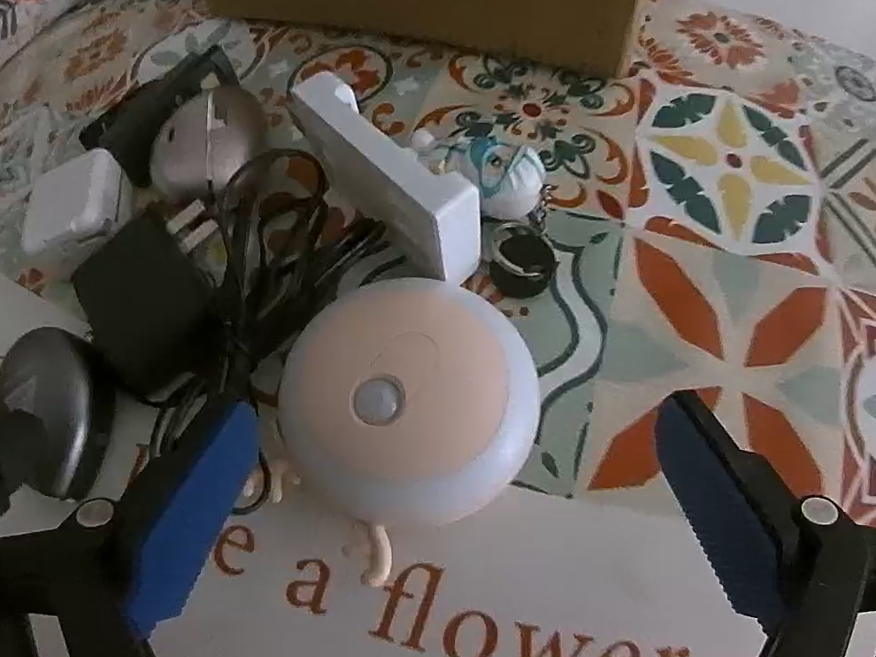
[request] To move the patterned cloth near (801,189) farther from the frame's centre, would a right or left pan of the camera help?
[reply] left
[request] Cutting the print down the middle and keeping only the left piece, would you still have most of the patterned cloth near (801,189)?
[reply] no
[request] If the photo is rotated 90 degrees clockwise, which ends up farther right: the pink round sensor light near (408,400) or the small figure keychain near (509,170)?
[reply] the small figure keychain
